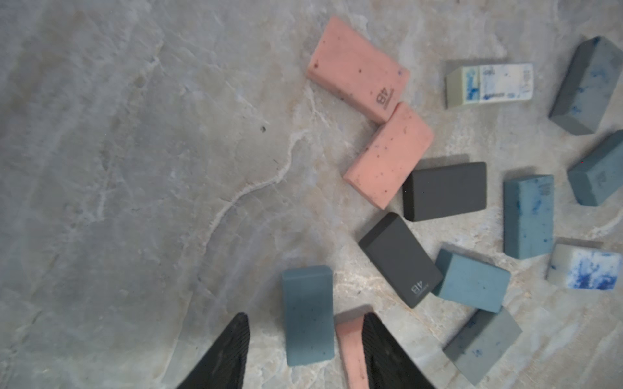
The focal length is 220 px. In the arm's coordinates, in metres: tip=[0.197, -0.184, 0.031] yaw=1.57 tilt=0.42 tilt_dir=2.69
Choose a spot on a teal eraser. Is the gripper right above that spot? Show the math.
Teal eraser: pixel (309, 336)
Where the gripper would land: (303, 306)
Error right in the image ≈ 0.003 m
Error up in the image ≈ -0.016 m
Image right, in the arm's axes = (cos(yaw), sin(yaw)) = (cos(1.57), sin(1.57)) = (0.001, 1.000)
Image up, in the arm's axes = (-sin(yaw), cos(yaw)) = (-1.000, 0.001)
Move = error right * image right + error up * image up = 0.003 * (0.001, 1.000) + (-0.016) * (-1.000, 0.001) = (0.016, 0.003) m
New position = tip + move = (0.197, -0.184) + (0.016, 0.003) = (0.213, -0.181) m
Distance to move = sqrt(0.016^2 + 0.003^2) = 0.016 m
Lined up (within 0.02 m)? 0.016 < 0.02, so yes
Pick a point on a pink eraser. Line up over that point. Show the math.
Pink eraser: pixel (349, 346)
Where the gripper would land: (303, 306)
Error right in the image ≈ 0.025 m
Error up in the image ≈ -0.024 m
Image right, in the arm's axes = (cos(yaw), sin(yaw)) = (cos(1.57), sin(1.57)) = (0.001, 1.000)
Image up, in the arm's axes = (-sin(yaw), cos(yaw)) = (-1.000, 0.001)
Move = error right * image right + error up * image up = 0.025 * (0.001, 1.000) + (-0.024) * (-1.000, 0.001) = (0.024, 0.025) m
New position = tip + move = (0.197, -0.184) + (0.024, 0.025) = (0.221, -0.159) m
Distance to move = sqrt(0.024^2 + 0.025^2) = 0.035 m
Lined up before moving (within 0.02 m)? 0.035 >= 0.02, so no
